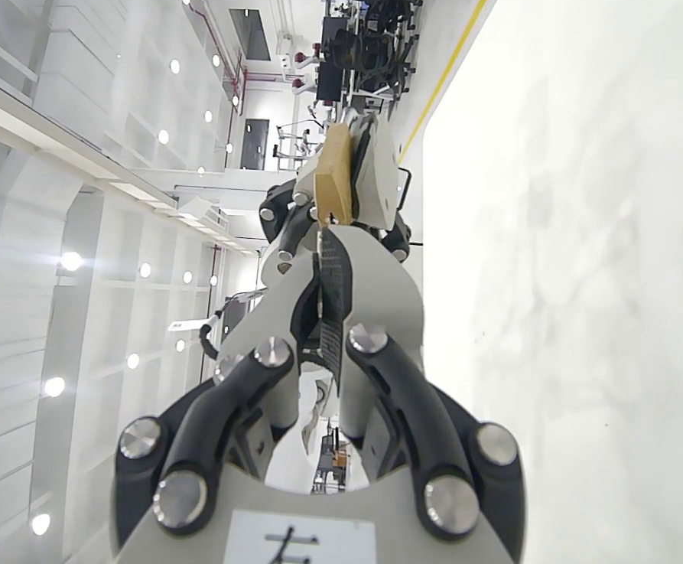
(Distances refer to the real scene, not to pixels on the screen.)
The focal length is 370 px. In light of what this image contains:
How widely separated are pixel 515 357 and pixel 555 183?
15.2cm

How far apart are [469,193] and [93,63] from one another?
15.735 ft

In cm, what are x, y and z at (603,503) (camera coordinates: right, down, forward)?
(15.6, 13.1, 22.9)

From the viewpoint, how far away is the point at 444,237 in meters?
0.520

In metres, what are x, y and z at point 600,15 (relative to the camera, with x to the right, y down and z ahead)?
(0.164, -0.167, 0.219)

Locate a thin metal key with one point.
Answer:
(320,241)

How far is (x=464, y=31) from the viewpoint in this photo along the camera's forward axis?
2518 mm

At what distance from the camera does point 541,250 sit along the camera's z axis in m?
0.295

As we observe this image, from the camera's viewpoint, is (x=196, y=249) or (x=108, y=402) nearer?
(x=108, y=402)

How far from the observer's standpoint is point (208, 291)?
678.8cm

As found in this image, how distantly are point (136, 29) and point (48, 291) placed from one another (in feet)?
10.967

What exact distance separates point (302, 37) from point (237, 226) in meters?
3.670

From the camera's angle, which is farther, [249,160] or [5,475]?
[249,160]

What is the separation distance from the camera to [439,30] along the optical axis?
3.156 m

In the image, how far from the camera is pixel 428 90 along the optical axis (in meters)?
3.472

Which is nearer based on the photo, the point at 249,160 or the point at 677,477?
the point at 677,477

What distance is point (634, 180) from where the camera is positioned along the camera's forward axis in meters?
0.204

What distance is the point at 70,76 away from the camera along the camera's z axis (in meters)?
3.243
